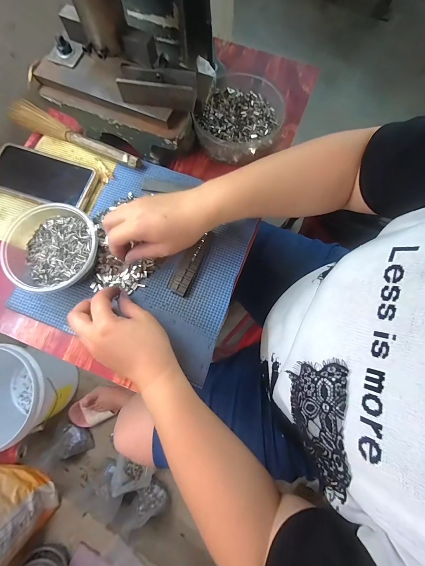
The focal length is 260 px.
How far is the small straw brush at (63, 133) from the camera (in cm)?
39.0
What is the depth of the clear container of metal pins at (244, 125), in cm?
38.7
